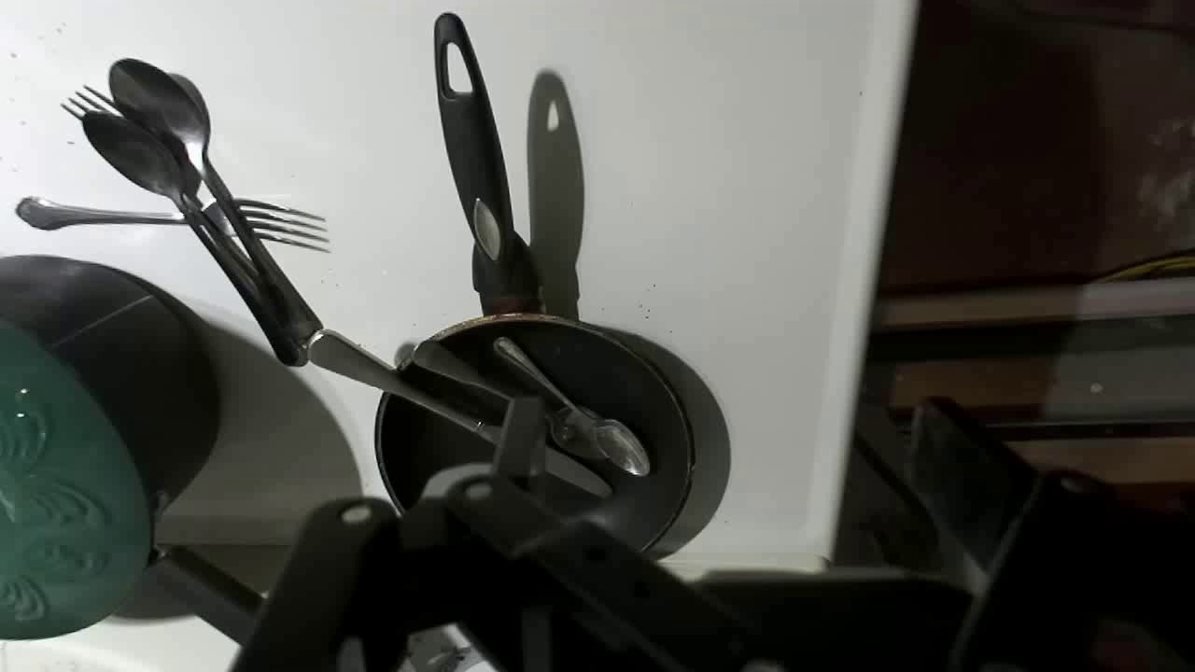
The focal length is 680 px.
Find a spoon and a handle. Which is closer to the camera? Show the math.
Spoon: at (599, 430), depth ≈ 44.8 cm
Handle: at (504, 276), depth ≈ 38.6 cm
Comparison: 38.6 < 44.8
Answer: handle
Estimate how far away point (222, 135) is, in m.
0.409
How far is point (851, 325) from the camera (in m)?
0.432
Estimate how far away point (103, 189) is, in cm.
42.3
